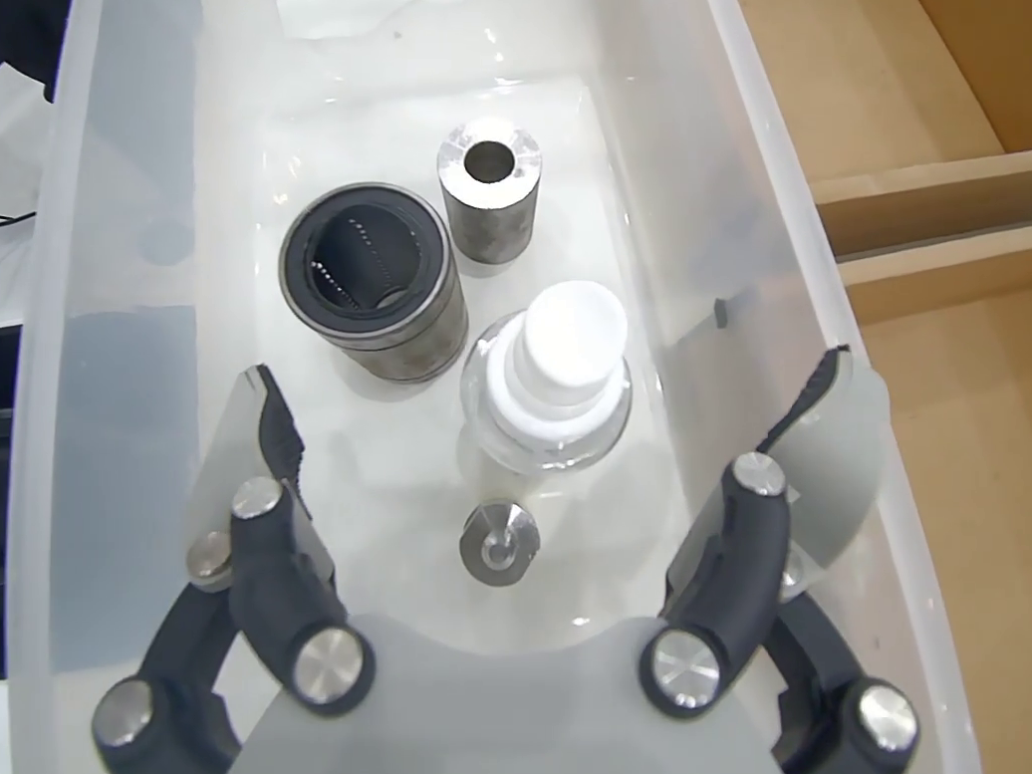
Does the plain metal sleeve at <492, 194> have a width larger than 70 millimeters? nope
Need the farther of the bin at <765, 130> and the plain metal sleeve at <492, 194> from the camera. the plain metal sleeve
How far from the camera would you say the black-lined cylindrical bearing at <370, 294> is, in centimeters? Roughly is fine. 20 centimeters
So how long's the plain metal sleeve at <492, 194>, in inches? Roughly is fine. 2 inches
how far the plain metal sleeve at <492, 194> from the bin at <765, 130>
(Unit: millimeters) 88 millimeters
